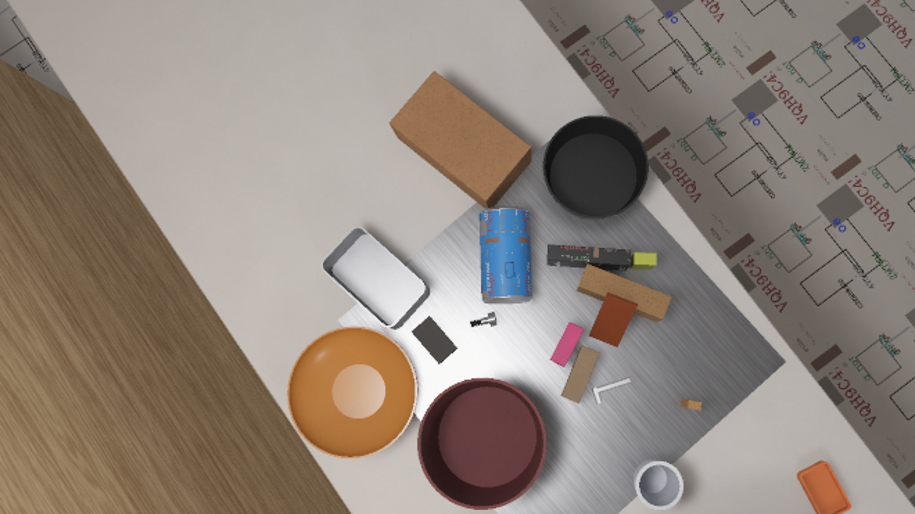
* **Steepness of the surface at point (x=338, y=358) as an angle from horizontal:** 23°
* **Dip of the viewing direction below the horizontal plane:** 81°
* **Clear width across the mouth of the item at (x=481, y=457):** 14.6 cm
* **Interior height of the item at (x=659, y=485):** 7.5 cm
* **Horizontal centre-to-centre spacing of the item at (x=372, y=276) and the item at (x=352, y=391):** 14.9 cm
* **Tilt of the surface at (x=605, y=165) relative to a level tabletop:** 0°
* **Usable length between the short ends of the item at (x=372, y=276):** 12.3 cm
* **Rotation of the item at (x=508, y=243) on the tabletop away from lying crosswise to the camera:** 89°
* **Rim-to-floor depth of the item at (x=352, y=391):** 4.1 cm
